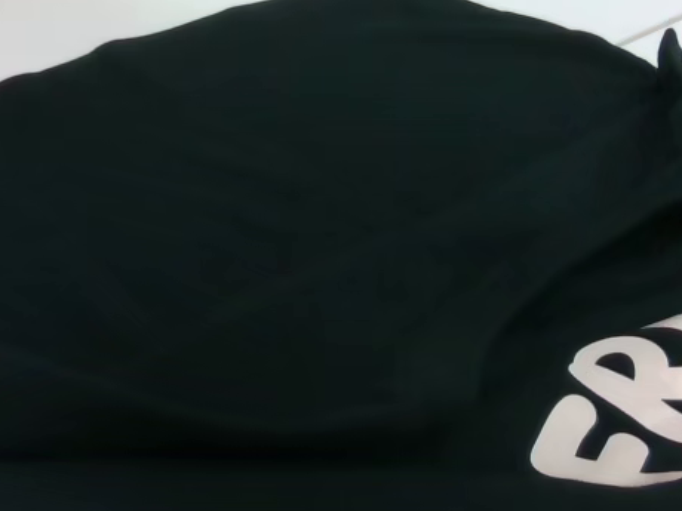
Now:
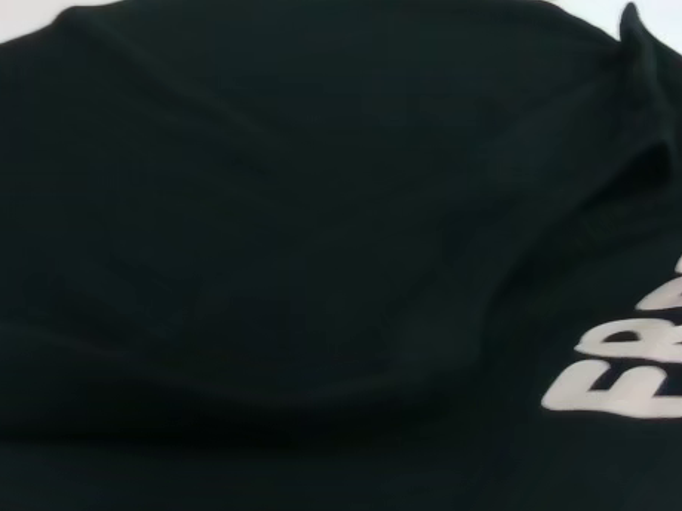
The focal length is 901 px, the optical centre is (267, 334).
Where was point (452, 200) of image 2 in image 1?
[526, 253]
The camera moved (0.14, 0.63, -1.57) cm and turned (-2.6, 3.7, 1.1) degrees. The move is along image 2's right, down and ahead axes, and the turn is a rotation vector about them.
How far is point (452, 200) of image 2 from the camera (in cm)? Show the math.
Match in image 1: (526, 253)
Lens distortion: small
With the camera's turn undone = (526, 253) rotated by (2.6, -3.7, -1.1) degrees = (463, 209)
Disparity in x = 463 − 452 = 11 px
Pixels from centre = 463 − 267 = 196 px
Depth = (focal length × move right − pixels from centre × move ahead) ÷ disparity = (901 × 0.14 − 196 × (-1.57)) ÷ 11 = (126.14 − (-307.72)) ÷ 11 = 433.86 ÷ 11 = 39.4 cm
